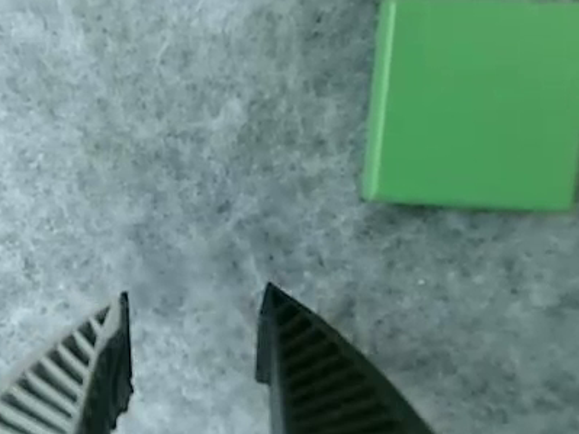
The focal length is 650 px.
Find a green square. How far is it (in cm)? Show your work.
Location: (481, 80)
Edges: (477, 206), (489, 0)
Size in the image = √((489 − 477)² + (206 − 0)²) = 206 px
True size ≈ 3.5 cm
Distance = focal length × true size ÷ size in the image = 650 × 3.5 ÷ 206 = 11.0 cm
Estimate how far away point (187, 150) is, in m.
0.130
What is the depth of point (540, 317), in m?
0.127
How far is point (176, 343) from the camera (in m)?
0.137
